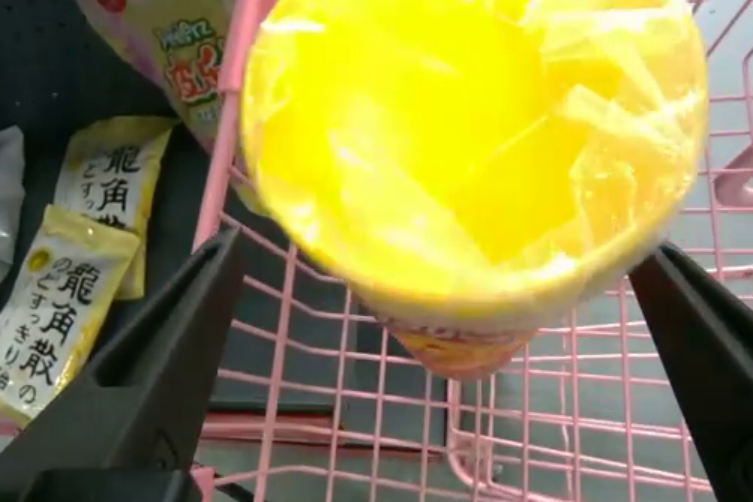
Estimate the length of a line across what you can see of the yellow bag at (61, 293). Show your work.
True size: about 18.4 cm
Endpoints: (6, 412), (95, 222)
Apparent size = sqrt((95 - 6)^2 + (412 - 222)^2) = 210 px
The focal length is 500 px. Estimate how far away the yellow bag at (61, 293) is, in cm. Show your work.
Depth = focal length * true size / apparent size = 500 * 18.4 / 210 = 43.8 cm
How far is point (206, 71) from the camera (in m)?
0.323
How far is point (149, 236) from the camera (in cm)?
47.4
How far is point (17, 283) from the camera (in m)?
0.477
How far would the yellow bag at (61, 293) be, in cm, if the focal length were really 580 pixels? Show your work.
Depth = focal length * true size / apparent size = 580 * 18.4 / 210 = 50.8 cm
